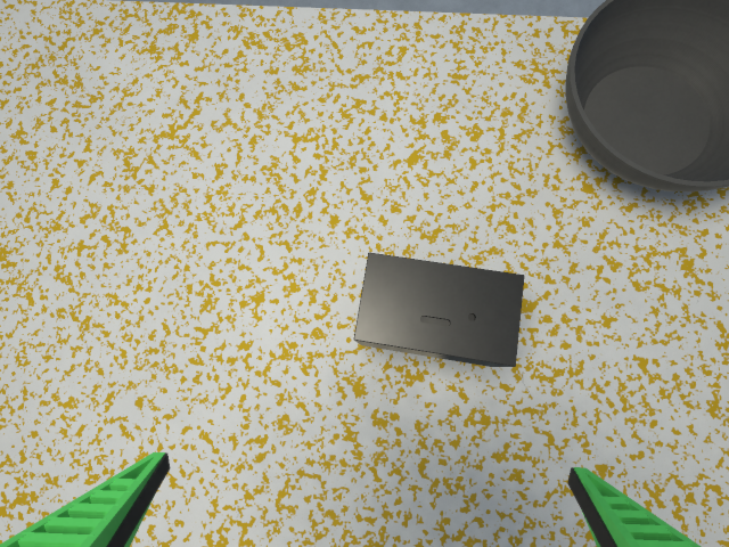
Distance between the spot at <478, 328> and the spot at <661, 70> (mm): 271
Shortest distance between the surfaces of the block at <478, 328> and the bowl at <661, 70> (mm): 102
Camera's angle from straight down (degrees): 12
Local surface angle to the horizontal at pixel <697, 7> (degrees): 70
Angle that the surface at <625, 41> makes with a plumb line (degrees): 35
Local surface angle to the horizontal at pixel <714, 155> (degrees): 50
